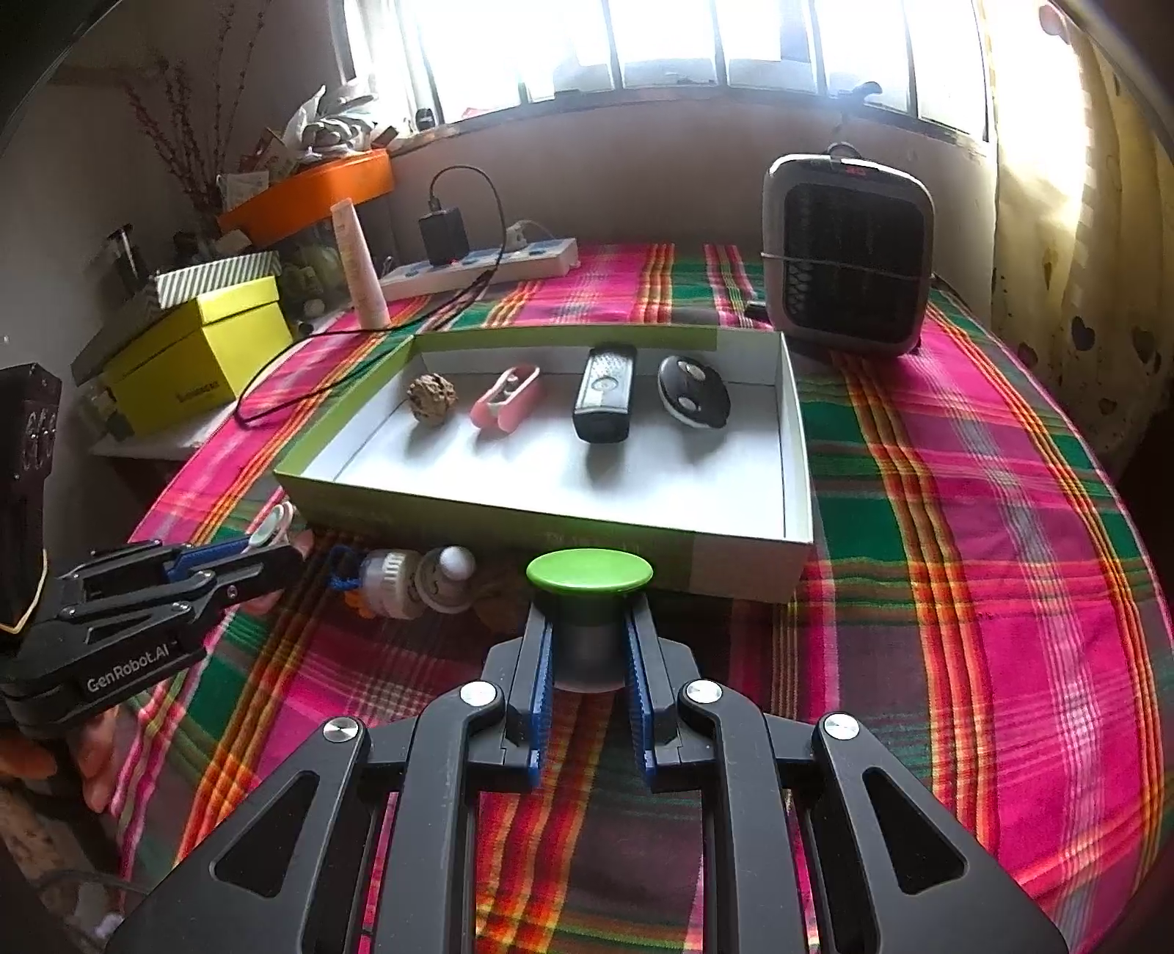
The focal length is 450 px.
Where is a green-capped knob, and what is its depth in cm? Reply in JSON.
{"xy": [564, 571], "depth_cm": 11.4}
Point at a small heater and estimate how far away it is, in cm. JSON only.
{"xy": [845, 223], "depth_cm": 20.4}
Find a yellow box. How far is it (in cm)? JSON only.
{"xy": [238, 336], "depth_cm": 38.2}
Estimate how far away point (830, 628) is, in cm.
13.9
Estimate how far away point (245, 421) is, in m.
0.330
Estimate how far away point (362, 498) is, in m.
0.178
